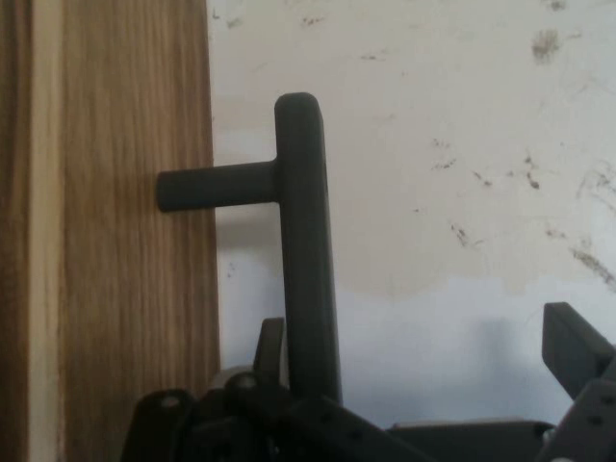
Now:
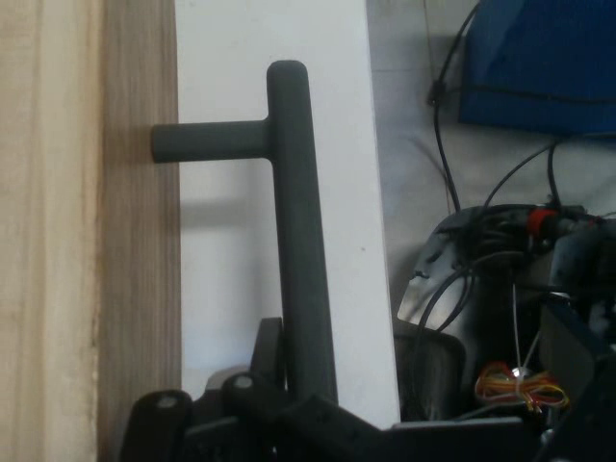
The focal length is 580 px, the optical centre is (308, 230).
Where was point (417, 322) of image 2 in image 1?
out of view
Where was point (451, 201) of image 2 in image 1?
out of view
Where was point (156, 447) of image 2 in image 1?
on the gripper
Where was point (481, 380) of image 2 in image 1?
out of view
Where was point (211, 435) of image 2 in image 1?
on the gripper
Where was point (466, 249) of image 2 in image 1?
out of view
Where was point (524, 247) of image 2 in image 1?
out of view
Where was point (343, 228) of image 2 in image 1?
out of view
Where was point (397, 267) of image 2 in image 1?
out of view
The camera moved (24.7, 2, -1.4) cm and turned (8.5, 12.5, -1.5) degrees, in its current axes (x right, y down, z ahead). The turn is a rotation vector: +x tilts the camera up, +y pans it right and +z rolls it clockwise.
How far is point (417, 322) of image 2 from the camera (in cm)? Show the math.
In image 1: out of view, so can't triangulate
Depth ~ 62.4 cm
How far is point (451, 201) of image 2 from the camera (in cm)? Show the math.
In image 1: out of view, so can't triangulate
Depth ~ 80.1 cm
